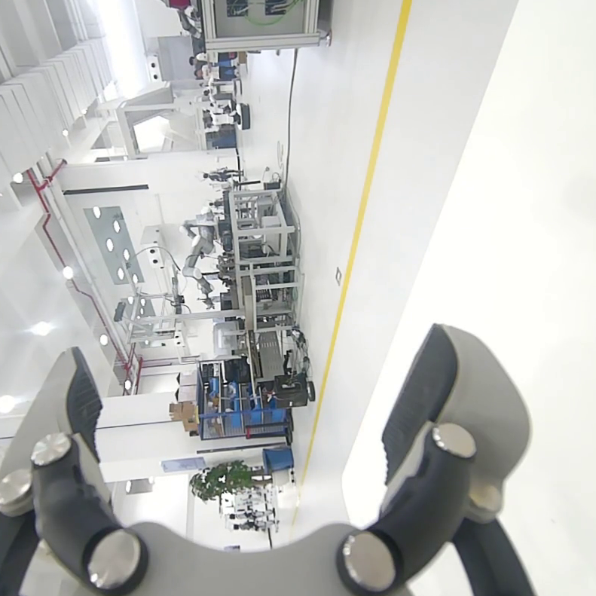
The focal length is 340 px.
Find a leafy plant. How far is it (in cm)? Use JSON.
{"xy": [230, 476], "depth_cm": 592.4}
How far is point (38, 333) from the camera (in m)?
5.439
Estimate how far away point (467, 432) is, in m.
0.077
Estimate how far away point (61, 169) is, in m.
5.565
